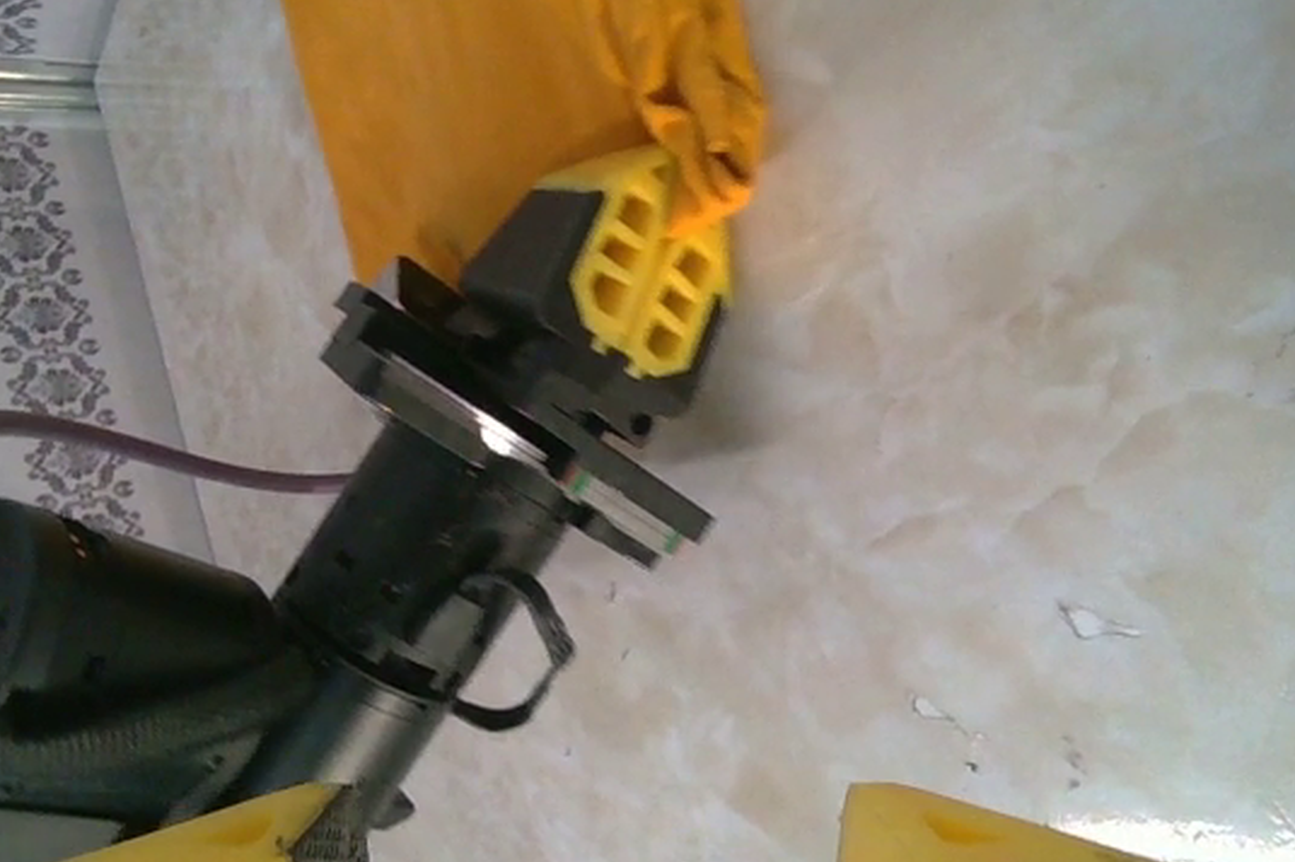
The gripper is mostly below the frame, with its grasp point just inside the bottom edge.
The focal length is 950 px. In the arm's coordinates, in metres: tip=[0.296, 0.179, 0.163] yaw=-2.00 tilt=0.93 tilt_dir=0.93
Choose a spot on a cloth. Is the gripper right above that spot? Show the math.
Cloth: at (494, 32)
Spot straight below the gripper: (1217, 519)
Gap right in the image ≈ -0.232 m
Gap up in the image ≈ 0.114 m
Image right, in the arm's axes = (cos(yaw), sin(yaw)) = (cos(-2.00), sin(-2.00)) = (-0.416, -0.909)
Image up, in the arm's axes = (-sin(yaw), cos(yaw)) = (0.909, -0.416)
Move = gap right × image right + gap up × image up = -0.232 × (-0.416, -0.909) + 0.114 × (0.909, -0.416) = (0.200, 0.163) m
New position = tip + move = (0.296, 0.179) + (0.200, 0.163) = (0.496, 0.342) m
Length of the move = √(0.200² + 0.163²) = 0.258 m
Lined up (within 0.02 m)? 0.258 ≥ 0.02, so no
